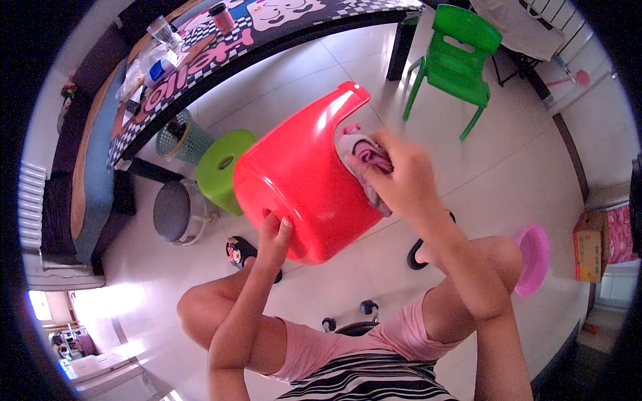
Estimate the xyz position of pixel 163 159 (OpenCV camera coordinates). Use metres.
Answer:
(-0.684, -0.190, 0.618)

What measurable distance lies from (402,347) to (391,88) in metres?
0.941

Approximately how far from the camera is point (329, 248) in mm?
313

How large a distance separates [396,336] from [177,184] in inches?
35.12

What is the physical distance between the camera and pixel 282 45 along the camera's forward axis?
416 mm

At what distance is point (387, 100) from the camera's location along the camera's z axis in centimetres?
79.0

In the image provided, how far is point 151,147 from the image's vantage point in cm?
59.9

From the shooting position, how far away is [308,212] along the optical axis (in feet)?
0.954

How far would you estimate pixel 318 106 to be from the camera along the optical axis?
297mm

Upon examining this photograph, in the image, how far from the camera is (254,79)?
2.694ft

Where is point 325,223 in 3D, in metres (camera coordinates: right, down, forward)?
(-0.009, 0.026, 0.299)

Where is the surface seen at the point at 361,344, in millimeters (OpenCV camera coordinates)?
(73, 334, 412)

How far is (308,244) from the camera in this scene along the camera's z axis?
0.302 meters

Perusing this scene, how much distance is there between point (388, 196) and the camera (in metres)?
0.224
